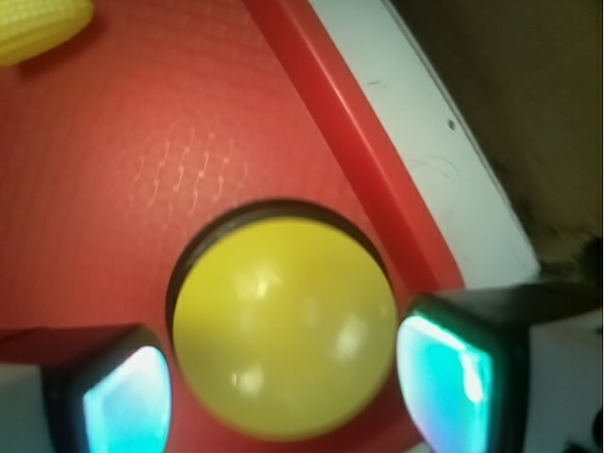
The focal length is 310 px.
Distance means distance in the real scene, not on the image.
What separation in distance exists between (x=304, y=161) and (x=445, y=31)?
0.090 metres

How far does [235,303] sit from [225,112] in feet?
0.261

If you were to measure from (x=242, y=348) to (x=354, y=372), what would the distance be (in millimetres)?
34

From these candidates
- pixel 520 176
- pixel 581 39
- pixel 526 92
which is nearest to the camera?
pixel 581 39

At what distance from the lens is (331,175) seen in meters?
0.130

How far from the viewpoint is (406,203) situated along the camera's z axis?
0.376 ft

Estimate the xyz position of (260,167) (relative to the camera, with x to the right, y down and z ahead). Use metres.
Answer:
(-0.011, -0.026, 0.128)

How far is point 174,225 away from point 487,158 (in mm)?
143

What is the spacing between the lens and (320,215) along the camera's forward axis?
129 millimetres

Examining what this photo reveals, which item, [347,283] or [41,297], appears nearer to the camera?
[347,283]

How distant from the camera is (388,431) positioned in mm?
117

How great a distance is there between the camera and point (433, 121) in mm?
137

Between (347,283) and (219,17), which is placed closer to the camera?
(347,283)

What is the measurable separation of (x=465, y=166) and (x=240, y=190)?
10.2 centimetres

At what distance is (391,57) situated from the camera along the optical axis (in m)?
0.136

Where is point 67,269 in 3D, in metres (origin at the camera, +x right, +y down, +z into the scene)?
(-0.088, 0.015, 0.120)

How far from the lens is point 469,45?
130 millimetres

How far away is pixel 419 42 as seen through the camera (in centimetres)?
13.7

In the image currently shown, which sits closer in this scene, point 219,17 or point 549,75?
point 549,75

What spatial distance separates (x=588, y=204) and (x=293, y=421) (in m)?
0.140

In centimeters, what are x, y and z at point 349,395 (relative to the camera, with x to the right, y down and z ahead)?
(1.9, 4.9, 9.1)

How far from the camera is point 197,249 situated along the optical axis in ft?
0.387

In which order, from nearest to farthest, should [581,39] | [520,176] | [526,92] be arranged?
[581,39] → [526,92] → [520,176]
